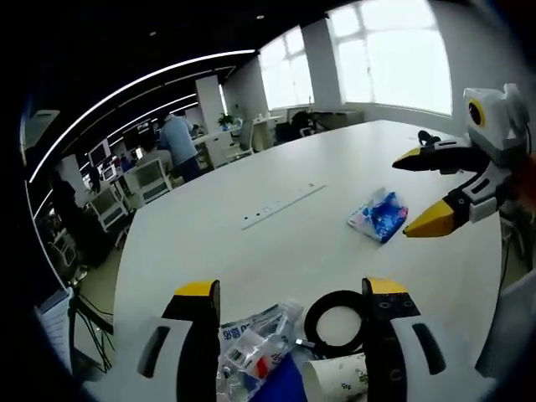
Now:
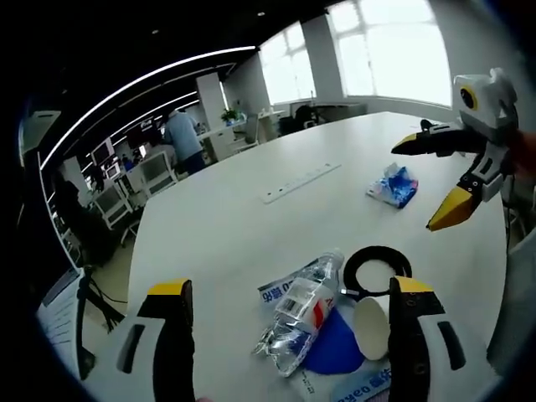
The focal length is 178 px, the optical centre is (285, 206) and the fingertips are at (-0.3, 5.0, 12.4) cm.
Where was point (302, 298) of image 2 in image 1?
[248, 351]
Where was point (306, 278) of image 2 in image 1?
[254, 331]
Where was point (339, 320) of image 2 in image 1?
[292, 367]
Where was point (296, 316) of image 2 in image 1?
[240, 366]
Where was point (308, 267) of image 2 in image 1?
[266, 313]
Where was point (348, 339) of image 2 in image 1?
[298, 385]
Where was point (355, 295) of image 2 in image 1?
[310, 347]
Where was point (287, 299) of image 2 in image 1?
[235, 349]
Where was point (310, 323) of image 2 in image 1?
[254, 375]
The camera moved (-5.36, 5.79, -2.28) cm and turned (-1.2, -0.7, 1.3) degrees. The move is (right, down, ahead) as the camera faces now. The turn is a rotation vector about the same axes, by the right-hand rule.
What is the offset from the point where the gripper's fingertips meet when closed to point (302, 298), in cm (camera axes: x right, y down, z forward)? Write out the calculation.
Match in image 1: (248, 351)
Lens distortion: too large to triangulate
Depth ≈ 16.8 cm
Right of the camera ≈ 1.9 cm
Down from the camera ≈ 9.7 cm
Offset = (right, down, depth) - fingertips = (1.9, 9.7, 16.8) - (-0.3, 5.0, 12.4) = (2.2, 4.7, 4.4) cm
Is that point where the fingertips would close? no
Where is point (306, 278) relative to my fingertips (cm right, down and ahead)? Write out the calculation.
Match in image 1: (254, 331)
Lens distortion: too large to triangulate
Depth ≈ 19.2 cm
Right of the camera ≈ 2.4 cm
Down from the camera ≈ 8.3 cm
Offset = (right, down, depth) - fingertips = (2.4, 8.3, 19.2) - (-0.3, 5.0, 12.4) = (2.7, 3.3, 6.8) cm
Is that point where the fingertips would close? no
